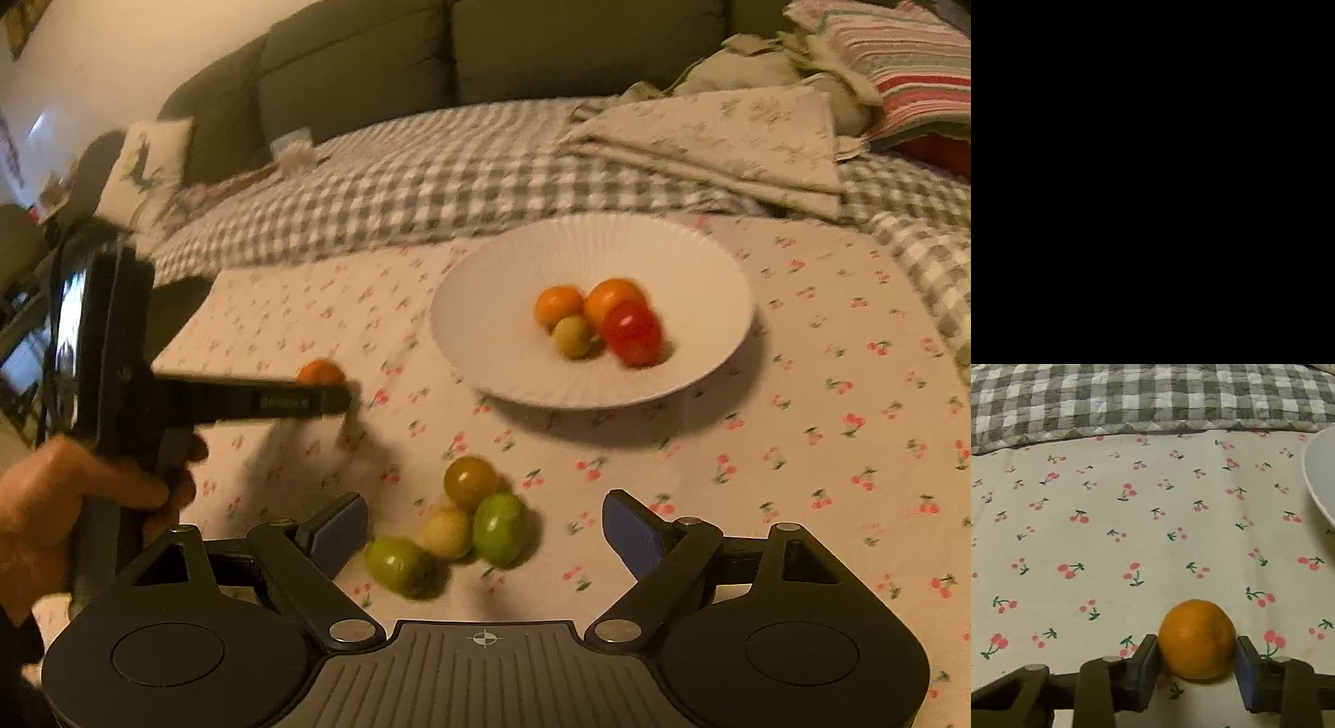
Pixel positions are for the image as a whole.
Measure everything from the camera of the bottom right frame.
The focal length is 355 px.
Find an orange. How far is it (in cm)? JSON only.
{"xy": [1197, 638], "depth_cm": 14.1}
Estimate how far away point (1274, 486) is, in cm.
27.6
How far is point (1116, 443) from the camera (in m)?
0.305
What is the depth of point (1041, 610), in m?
0.190
